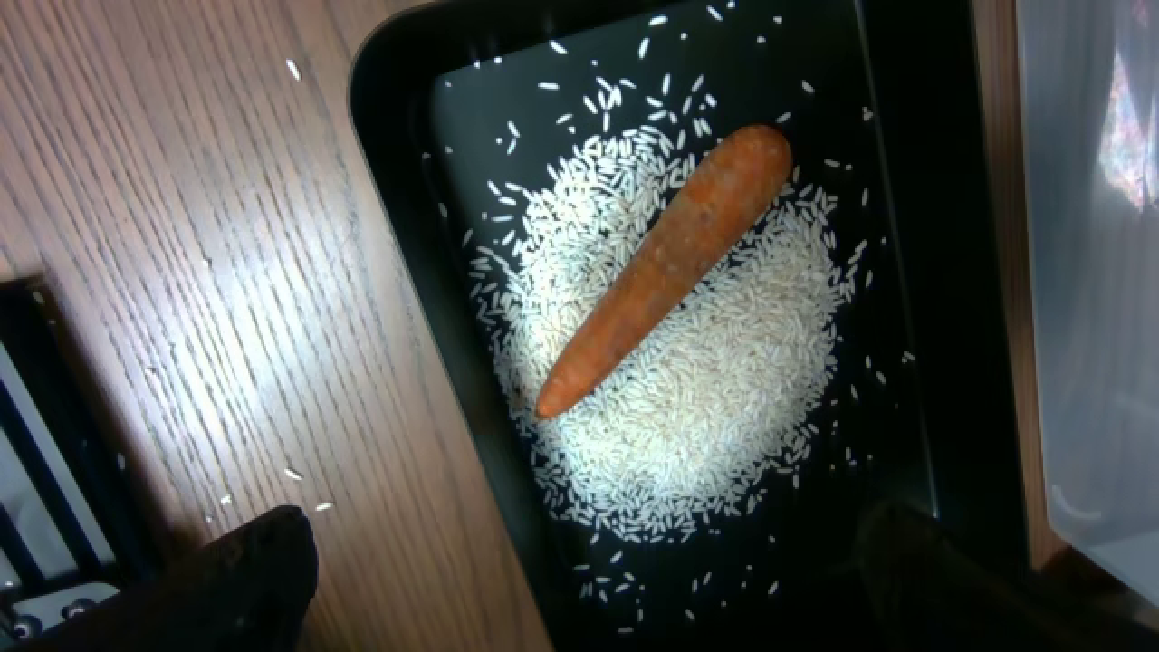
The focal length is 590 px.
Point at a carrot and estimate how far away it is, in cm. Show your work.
Position in the image: (727, 196)
Edge pixels: (548, 417), (776, 132)
Apparent size = √((776 − 548)² + (417 − 132)²) = 365 px
True size ≈ 12.7 cm
Depth = focal length × true size / apparent size = 590 × 12.7 / 365 = 20.5 cm
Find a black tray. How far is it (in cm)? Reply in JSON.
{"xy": [879, 64], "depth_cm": 21.2}
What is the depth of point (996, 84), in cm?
22.4
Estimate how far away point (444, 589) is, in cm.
25.5
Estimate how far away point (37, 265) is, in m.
0.20
